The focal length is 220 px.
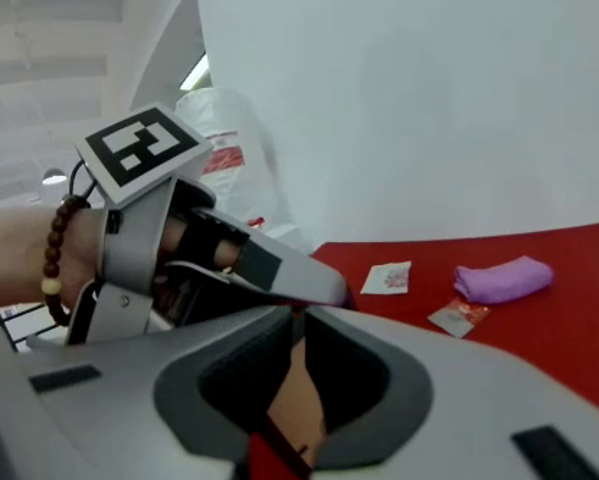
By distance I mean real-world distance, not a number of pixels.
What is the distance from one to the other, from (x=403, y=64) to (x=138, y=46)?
1.948 metres

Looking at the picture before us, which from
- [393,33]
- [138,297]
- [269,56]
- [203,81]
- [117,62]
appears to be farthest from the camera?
[203,81]

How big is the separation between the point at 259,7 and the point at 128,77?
1.691m

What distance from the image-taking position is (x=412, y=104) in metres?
0.421

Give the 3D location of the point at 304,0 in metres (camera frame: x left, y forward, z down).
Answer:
(-0.024, 0.434, -0.742)

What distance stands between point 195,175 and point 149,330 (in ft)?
0.296

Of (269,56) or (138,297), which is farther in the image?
(269,56)

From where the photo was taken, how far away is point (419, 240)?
1.763ft

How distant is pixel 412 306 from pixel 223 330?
1.117 feet

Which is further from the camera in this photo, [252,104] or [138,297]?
[252,104]

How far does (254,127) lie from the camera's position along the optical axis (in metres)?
0.603

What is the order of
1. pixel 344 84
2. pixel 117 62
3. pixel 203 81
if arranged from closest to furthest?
1. pixel 344 84
2. pixel 117 62
3. pixel 203 81

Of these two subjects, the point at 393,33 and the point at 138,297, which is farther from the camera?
the point at 393,33

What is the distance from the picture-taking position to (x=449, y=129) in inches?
15.56

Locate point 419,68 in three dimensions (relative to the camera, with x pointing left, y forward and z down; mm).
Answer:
(-290, 373, -386)

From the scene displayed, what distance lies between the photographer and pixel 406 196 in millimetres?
520

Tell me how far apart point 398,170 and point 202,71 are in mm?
3421

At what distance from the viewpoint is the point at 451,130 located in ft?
1.294

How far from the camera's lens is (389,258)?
51.4 centimetres

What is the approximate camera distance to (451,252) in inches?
17.38

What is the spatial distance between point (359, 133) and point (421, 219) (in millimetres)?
281

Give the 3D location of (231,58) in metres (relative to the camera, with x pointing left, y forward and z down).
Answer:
(0.295, 0.704, -0.768)

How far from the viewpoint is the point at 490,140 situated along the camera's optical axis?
1.155 ft
